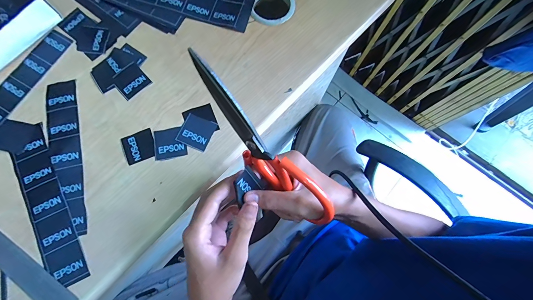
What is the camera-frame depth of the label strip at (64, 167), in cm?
32.7
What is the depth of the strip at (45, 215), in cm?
31.1
